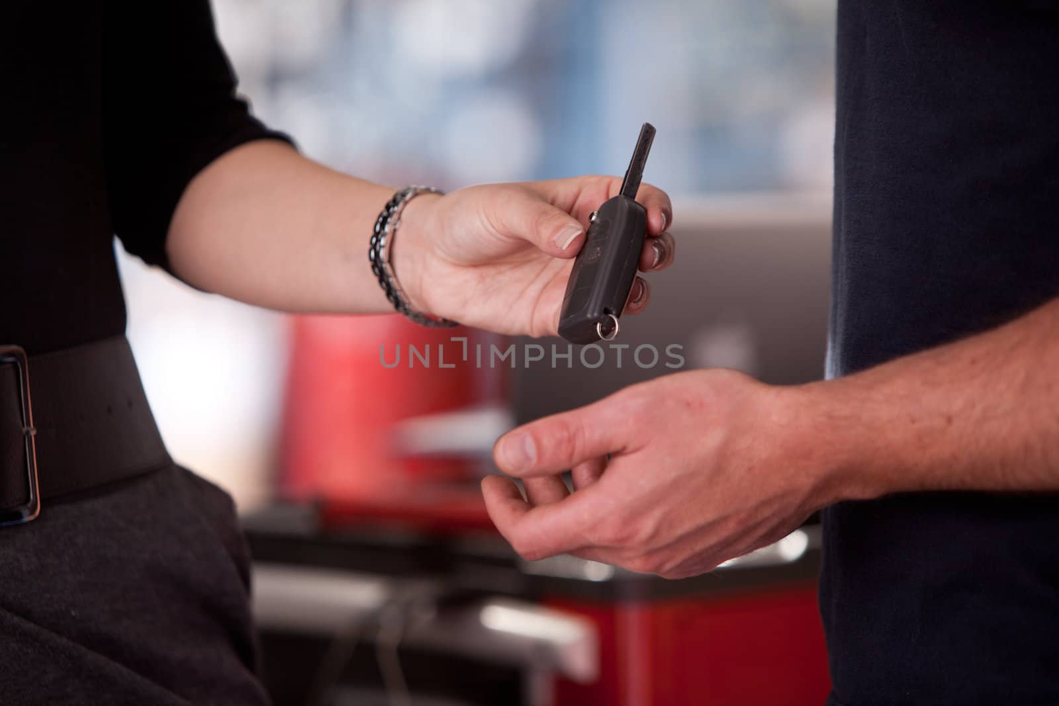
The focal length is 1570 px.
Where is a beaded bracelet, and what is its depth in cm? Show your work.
Pixel: (386, 247)
Opposite edges: (390, 199), (406, 315)
Size in pixels = sqrt((406 - 390)^2 + (315 - 199)^2) = 117 px
Physical size ≈ 6.3 cm
Depth = focal length * physical size / size in pixels = 1570 * 6.3 / 117 = 84.5 cm
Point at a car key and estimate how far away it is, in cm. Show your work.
Pixel: (608, 259)
Opposite edges: (580, 341), (652, 125)
Size in pixels = sqrt((652 - 580)^2 + (341 - 125)^2) = 228 px
Physical size ≈ 10.6 cm
Depth = focal length * physical size / size in pixels = 1570 * 10.6 / 228 = 73.0 cm
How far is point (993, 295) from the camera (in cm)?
70.4
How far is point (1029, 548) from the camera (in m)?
0.691
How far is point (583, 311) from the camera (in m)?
0.714
